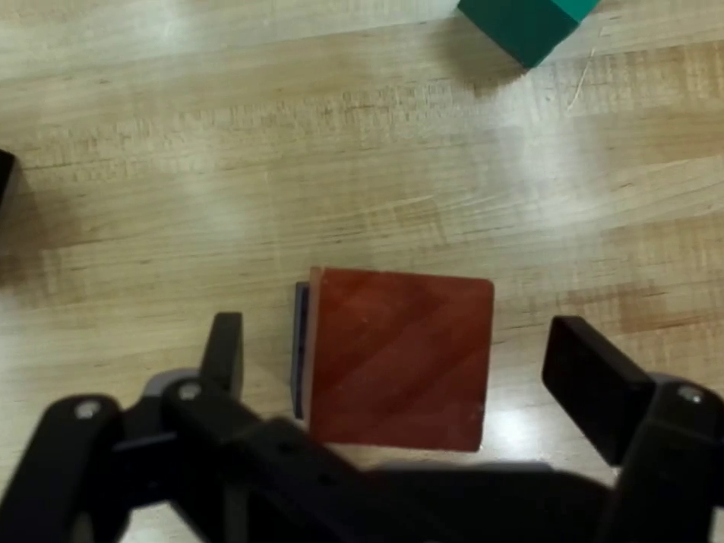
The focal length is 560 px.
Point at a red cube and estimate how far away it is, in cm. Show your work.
Position in the image: (404, 360)
Edge pixels: (385, 446), (396, 272)
Apparent size = √((396 - 385)² + (446 - 272)²) = 174 px
Actual size ≈ 5.0 cm
Depth = focal length × actual size / apparent size = 560 × 5.0 / 174 = 16.1 cm
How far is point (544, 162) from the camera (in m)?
0.259
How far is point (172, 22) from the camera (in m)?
0.253
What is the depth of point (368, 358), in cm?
16.0
